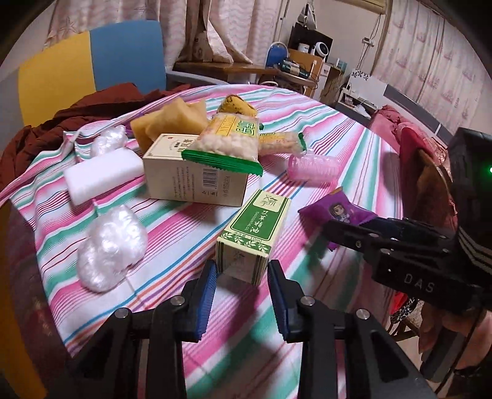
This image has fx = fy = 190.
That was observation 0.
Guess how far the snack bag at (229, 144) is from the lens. 13.5 cm
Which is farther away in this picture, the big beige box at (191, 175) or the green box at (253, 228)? the big beige box
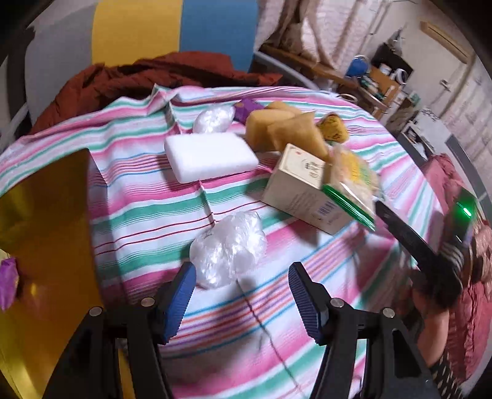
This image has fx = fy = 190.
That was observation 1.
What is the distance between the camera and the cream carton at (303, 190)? 16.8 cm
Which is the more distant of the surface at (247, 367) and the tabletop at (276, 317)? the tabletop at (276, 317)
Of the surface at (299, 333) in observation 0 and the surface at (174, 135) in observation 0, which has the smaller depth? the surface at (299, 333) in observation 0
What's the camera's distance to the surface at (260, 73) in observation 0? 88.8 cm
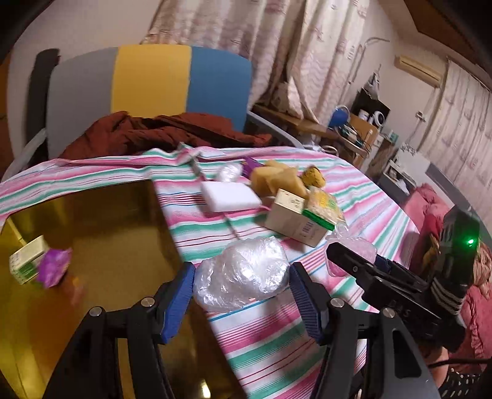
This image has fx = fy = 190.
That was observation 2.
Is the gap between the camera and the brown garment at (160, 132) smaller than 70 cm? yes
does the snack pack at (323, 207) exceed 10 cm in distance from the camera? yes
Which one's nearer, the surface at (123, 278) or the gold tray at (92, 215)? the surface at (123, 278)
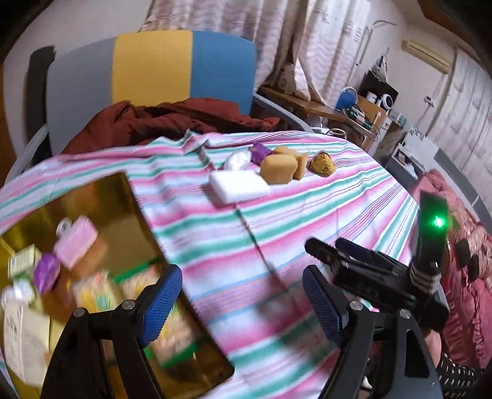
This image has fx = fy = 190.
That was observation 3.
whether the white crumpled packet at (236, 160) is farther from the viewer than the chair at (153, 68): no
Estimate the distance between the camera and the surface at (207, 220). 25.4 cm
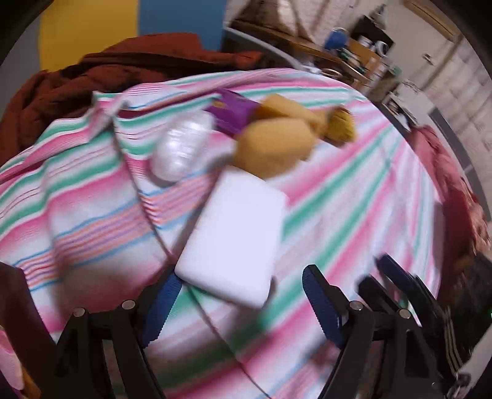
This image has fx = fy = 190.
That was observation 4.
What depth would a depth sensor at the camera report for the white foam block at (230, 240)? 11.6 cm
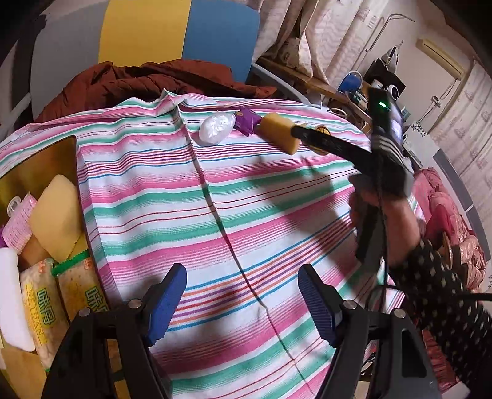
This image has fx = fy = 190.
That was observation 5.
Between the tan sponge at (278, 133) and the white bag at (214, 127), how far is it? 11.8 cm
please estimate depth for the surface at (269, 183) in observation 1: 18.0 cm
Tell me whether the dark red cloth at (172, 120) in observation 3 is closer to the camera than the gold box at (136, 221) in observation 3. no
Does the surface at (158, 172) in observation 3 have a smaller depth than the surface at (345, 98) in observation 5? yes
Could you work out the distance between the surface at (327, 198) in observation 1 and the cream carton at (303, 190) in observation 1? 2.4 cm
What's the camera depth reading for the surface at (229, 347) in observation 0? 10.2 cm
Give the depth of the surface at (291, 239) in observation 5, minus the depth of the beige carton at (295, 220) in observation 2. -6.7 cm
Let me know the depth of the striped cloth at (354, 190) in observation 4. 20.9 cm
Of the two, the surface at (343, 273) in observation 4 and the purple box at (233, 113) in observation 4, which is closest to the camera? the surface at (343, 273) in observation 4
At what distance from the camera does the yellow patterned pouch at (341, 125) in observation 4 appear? 21.5 cm
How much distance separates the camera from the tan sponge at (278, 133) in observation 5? 30.3 cm
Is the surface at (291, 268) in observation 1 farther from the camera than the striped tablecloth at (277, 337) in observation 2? no
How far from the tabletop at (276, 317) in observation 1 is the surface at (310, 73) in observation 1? 99.4 cm
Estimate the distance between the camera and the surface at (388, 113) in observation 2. 177.4 cm
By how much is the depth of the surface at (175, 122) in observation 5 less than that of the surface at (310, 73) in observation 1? 41.9 cm
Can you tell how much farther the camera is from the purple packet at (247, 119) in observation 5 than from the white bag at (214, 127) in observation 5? 5.5 cm
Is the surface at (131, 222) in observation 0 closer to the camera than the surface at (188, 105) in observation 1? yes
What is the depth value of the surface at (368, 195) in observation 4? 21.5 cm
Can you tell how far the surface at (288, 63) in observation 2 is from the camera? 96.3 cm
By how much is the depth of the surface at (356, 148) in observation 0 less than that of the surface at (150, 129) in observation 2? 10.4 cm
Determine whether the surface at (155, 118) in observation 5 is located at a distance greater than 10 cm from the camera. yes
